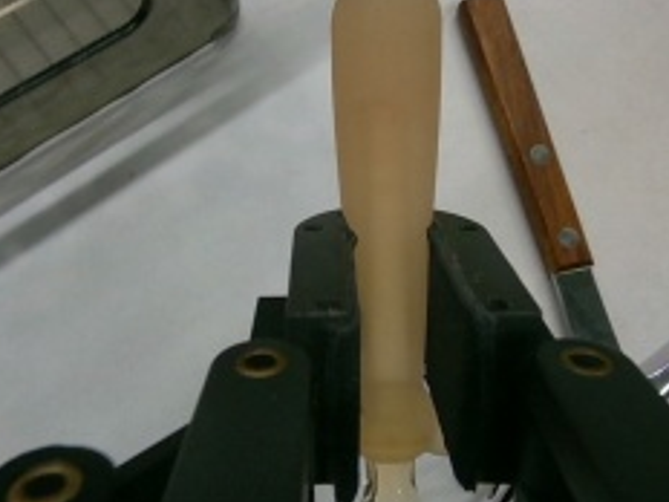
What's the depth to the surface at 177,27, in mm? 179
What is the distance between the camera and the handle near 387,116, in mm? 86
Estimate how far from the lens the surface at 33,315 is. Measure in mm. 172
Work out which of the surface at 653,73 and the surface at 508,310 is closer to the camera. surface at 508,310
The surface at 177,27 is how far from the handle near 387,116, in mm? 117
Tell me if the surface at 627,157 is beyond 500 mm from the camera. No
